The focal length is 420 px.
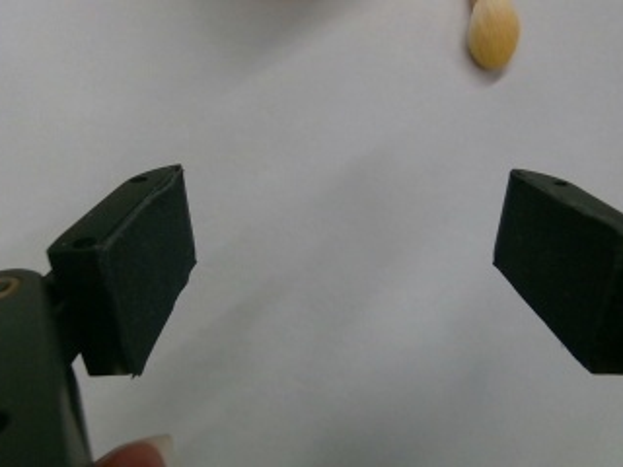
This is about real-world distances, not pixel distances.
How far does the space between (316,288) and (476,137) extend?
9.9cm

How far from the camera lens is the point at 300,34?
19.5 cm

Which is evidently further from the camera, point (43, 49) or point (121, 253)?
point (43, 49)

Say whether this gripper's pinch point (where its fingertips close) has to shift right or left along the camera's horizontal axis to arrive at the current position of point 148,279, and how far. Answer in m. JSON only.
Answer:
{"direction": "left", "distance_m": 0.040}

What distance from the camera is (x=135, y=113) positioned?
0.175 meters

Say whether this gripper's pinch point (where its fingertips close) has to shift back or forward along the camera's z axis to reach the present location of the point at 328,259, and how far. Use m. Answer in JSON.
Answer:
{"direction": "forward", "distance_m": 0.054}

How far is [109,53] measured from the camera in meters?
0.183

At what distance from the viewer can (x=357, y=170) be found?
175 mm

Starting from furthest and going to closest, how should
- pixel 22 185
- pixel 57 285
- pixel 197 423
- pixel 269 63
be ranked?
pixel 269 63
pixel 22 185
pixel 197 423
pixel 57 285

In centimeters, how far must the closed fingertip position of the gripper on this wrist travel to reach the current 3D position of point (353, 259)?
5.8

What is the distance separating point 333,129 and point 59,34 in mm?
126

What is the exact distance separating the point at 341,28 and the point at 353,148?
0.211 ft

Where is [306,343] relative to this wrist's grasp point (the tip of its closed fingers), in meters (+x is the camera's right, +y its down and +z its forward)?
(-0.009, 0.044, 0.044)

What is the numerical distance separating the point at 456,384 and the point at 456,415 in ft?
0.034

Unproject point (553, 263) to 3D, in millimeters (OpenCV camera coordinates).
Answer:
(51, 6, 88)

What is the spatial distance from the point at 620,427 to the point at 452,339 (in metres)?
0.068

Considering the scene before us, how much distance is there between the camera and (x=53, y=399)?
0.167 feet

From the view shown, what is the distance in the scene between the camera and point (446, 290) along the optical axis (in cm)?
16.2

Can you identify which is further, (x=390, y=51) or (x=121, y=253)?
(x=390, y=51)

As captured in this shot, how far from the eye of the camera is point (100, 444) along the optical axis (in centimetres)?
13.6

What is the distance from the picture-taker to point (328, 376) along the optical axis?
0.148 meters

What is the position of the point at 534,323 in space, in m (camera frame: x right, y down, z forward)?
(0.086, 0.035, 0.160)

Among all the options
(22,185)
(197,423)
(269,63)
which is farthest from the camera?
(269,63)

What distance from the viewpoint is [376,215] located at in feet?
0.556

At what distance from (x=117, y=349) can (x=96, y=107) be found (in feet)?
0.434

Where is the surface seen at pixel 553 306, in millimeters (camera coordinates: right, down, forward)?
(52, 16, 88)
